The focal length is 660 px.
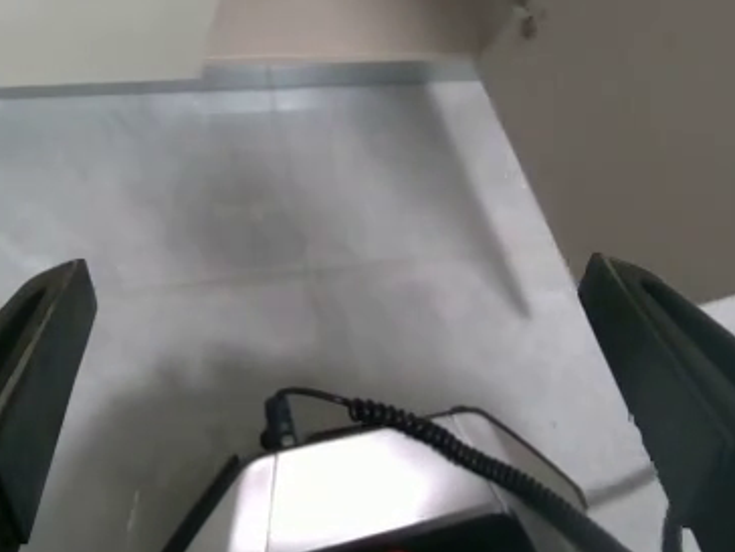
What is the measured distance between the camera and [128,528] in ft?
2.310

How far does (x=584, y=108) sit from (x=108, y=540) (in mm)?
714

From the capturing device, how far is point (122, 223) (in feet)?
2.573

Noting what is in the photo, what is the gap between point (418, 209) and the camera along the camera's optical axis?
3.106ft

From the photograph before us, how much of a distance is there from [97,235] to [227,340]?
20.0 cm

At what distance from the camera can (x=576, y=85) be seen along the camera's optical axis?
774 mm

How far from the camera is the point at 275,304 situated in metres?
0.831

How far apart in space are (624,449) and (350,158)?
1.857ft

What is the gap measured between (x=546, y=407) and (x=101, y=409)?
0.592 m

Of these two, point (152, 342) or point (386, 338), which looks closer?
point (152, 342)

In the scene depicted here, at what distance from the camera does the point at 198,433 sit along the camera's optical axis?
75.4 cm

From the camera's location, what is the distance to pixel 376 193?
92.7 cm

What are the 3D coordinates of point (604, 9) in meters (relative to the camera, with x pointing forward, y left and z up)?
(0.719, -0.237, 0.271)

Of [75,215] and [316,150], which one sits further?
[316,150]

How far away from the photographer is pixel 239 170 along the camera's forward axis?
859 millimetres

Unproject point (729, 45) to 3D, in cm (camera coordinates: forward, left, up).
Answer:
(61.6, -30.7, 19.7)

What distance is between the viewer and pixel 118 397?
73.3 cm

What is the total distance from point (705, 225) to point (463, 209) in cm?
35.2

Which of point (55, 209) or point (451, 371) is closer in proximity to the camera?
point (55, 209)

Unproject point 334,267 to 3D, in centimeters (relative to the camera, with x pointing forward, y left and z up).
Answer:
(87.6, 4.8, 1.1)

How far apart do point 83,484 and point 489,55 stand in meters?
0.719
